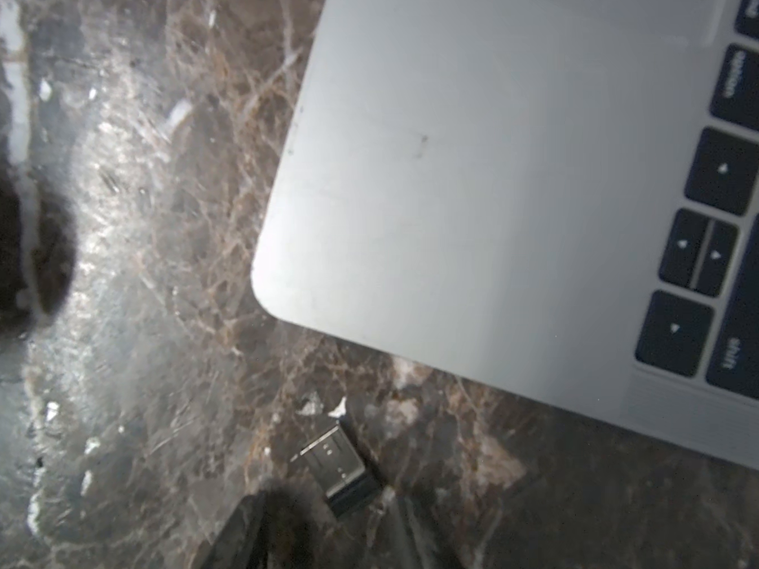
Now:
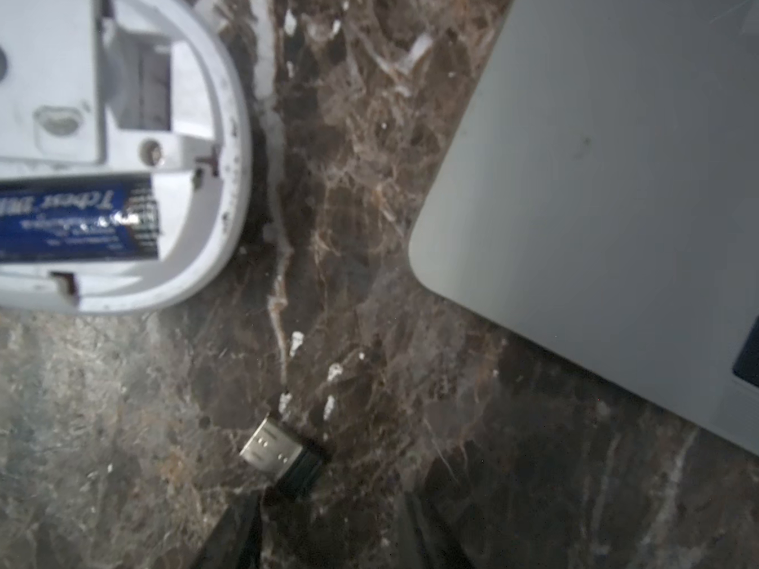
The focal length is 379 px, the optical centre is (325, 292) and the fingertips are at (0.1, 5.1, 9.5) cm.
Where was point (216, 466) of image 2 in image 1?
out of view
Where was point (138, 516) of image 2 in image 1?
out of view
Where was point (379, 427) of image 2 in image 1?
[141, 505]
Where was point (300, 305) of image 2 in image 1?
[55, 374]
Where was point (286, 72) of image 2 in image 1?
[41, 138]
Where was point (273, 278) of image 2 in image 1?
[27, 345]
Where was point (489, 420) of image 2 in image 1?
[261, 502]
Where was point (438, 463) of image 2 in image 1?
[205, 547]
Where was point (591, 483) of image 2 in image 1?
out of view
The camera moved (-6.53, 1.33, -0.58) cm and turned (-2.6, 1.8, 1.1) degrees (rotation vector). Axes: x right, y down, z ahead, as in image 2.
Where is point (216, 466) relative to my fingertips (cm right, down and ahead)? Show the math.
Match in image 1: out of view, so can't triangulate
Depth by eye ≈ 10.3 cm
Right of the camera ≈ -3.0 cm
Down from the camera ≈ 4.4 cm
Offset = (right, down, depth) - fingertips = (-3.0, 4.4, 10.3) - (0.1, 5.1, 9.5) = (-3.1, -0.7, 0.8) cm
Between the fingers? maybe
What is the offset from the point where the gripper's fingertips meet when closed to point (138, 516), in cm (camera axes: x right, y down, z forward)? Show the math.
Match in image 1: out of view, so can't triangulate
Depth by eye ≈ 10.3 cm
Right of the camera ≈ -5.1 cm
Down from the camera ≈ 5.7 cm
Offset = (right, down, depth) - fingertips = (-5.1, 5.7, 10.3) - (0.1, 5.1, 9.5) = (-5.2, 0.6, 0.8) cm
Between the fingers? no
